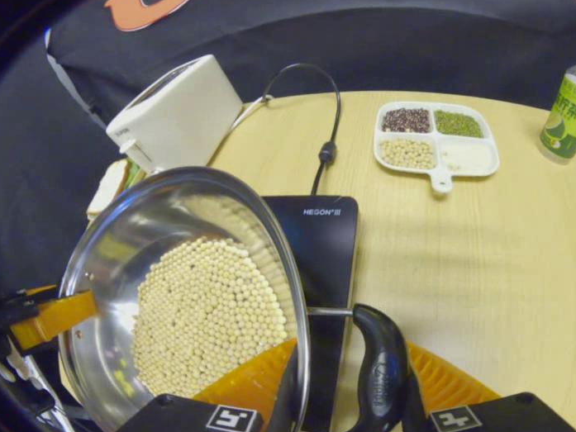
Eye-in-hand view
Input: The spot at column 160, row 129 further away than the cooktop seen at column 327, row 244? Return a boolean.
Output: True
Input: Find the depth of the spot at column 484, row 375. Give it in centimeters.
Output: 13.9
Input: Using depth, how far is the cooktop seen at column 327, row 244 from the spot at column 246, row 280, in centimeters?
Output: 7.3
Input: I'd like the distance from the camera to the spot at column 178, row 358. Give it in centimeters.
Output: 18.0
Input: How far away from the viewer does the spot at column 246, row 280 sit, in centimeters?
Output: 20.0
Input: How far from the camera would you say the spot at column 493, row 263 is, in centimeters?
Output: 19.5
